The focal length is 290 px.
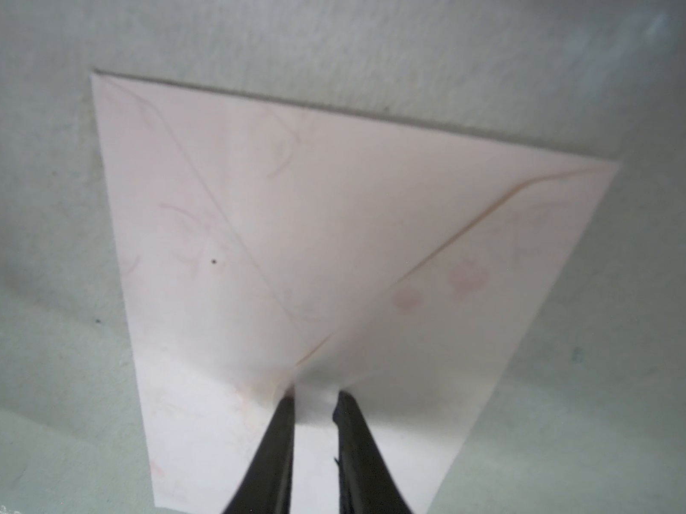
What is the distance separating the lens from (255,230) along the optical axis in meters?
0.064

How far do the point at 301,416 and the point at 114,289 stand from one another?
0.063m

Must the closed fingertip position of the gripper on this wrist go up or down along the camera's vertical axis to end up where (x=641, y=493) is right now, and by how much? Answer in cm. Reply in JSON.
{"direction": "down", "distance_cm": 1.9}

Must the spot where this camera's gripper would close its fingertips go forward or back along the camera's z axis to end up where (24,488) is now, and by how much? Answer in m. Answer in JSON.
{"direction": "forward", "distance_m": 0.024}

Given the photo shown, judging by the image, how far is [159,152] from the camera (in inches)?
2.24

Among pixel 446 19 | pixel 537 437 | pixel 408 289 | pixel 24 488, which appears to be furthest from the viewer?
pixel 24 488

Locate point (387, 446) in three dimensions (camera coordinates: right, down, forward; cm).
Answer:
(1.3, 5.5, 9.2)

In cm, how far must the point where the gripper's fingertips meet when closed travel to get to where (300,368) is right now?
2.6

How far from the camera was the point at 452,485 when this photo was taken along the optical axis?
0.328 ft

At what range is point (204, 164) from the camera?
58 millimetres

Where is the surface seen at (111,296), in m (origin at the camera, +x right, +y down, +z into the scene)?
(-0.063, 0.010, 0.073)

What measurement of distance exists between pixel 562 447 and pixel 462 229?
0.074 meters

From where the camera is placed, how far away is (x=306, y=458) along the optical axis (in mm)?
96

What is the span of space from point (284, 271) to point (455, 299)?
0.040 meters

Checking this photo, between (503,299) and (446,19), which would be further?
(503,299)

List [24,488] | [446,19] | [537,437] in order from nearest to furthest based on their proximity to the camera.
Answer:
[446,19] → [537,437] → [24,488]

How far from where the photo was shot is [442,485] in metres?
0.100

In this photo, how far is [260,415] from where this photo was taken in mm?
89

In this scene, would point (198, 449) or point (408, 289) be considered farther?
point (198, 449)

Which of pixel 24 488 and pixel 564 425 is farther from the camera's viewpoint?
pixel 24 488

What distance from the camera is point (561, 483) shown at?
98 mm

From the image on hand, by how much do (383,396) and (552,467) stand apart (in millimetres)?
58

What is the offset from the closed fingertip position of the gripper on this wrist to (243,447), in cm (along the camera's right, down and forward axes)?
(-2.4, 1.1, 0.2)

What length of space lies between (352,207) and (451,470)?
0.286 ft

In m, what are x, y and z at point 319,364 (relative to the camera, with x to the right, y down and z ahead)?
(-0.007, 0.027, 0.078)

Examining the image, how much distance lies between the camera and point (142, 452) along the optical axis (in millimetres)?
102
